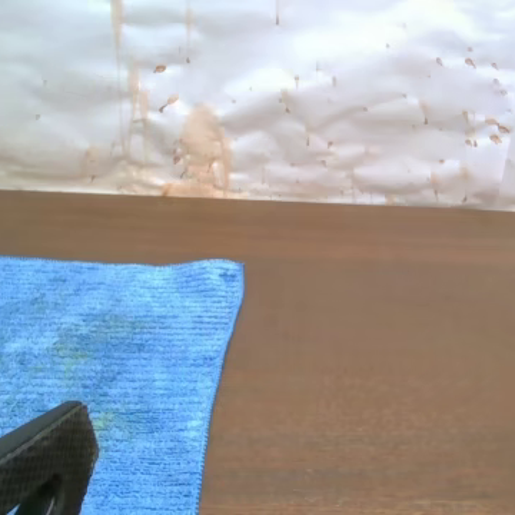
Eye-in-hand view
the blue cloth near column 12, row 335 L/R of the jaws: left
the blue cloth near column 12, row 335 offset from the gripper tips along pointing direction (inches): 8.2
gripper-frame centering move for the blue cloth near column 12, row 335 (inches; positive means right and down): -9.6, 5.5
